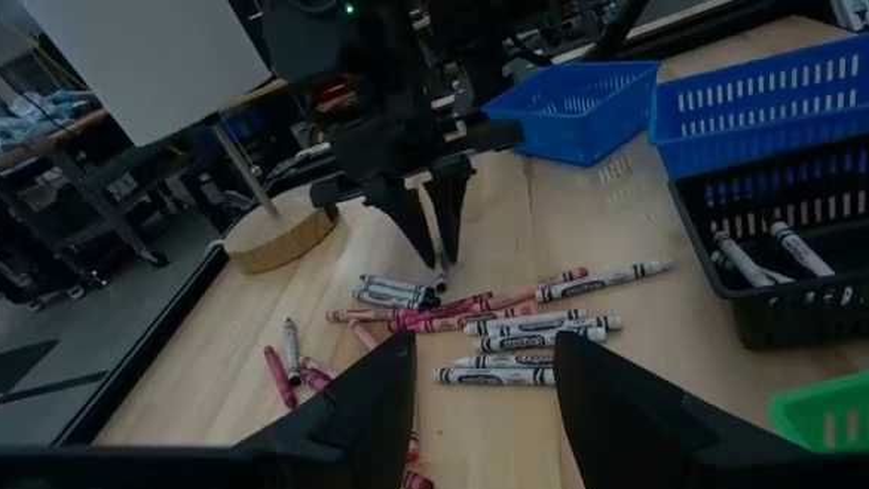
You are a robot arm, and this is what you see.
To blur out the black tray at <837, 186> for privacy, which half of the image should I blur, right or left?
Right.
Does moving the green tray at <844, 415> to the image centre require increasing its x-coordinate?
No.
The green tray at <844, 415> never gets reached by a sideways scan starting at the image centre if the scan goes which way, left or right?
Left.
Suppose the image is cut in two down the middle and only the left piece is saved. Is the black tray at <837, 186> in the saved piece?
No.
